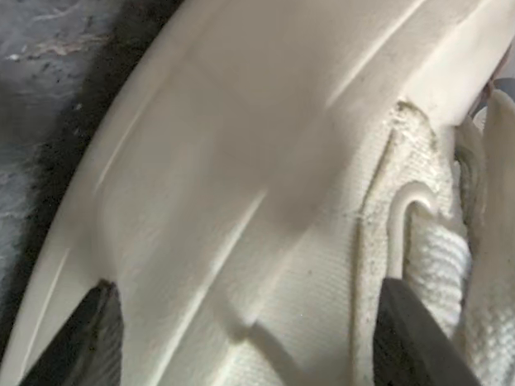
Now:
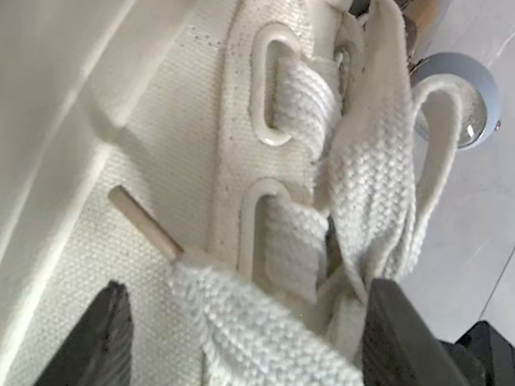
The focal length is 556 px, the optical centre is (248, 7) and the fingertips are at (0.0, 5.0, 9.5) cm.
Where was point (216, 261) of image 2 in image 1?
out of view
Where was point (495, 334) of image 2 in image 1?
out of view
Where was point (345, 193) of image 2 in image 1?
[485, 363]
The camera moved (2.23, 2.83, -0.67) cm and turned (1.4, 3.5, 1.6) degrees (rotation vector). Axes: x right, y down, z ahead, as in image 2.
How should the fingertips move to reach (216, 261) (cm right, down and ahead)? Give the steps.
In image 1: out of view, so can't triangulate
Depth ≈ 10.0 cm
Right of the camera ≈ -0.6 cm
Down from the camera ≈ 4.3 cm
Offset = (right, down, depth) - fingertips = (-0.6, 4.3, 10.0) - (0.0, 5.0, 9.5) = (-0.6, -0.7, 0.5) cm
Would closing now pinch that exact spot? maybe
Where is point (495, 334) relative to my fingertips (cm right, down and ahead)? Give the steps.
In image 1: out of view, so can't triangulate
Depth ≈ 17.0 cm
Right of the camera ≈ 7.6 cm
Down from the camera ≈ 9.4 cm
Offset = (right, down, depth) - fingertips = (7.6, 9.4, 17.0) - (0.0, 5.0, 9.5) = (7.6, 4.4, 7.5) cm
Would closing now pinch that exact spot? no
